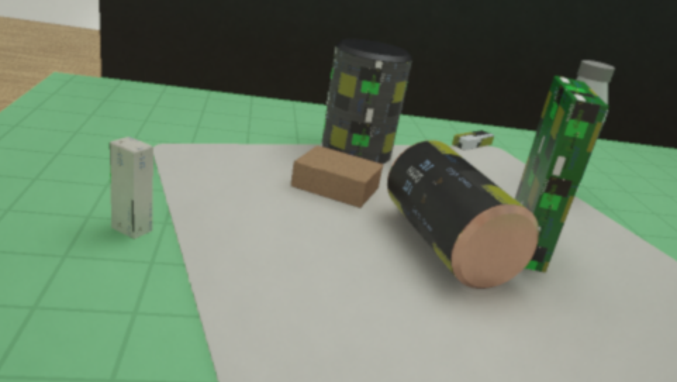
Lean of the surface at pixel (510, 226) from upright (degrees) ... 0 degrees
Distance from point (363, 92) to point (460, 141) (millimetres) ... 179 mm
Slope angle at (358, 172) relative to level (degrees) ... 1 degree
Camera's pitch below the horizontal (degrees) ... 24 degrees
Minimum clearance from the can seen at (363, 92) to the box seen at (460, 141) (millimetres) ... 103 mm
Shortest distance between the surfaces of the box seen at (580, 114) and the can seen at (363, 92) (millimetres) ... 138 mm
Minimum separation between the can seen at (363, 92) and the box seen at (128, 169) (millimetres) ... 217 mm
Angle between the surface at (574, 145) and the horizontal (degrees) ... 90 degrees
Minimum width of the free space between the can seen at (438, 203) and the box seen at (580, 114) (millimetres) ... 10 mm
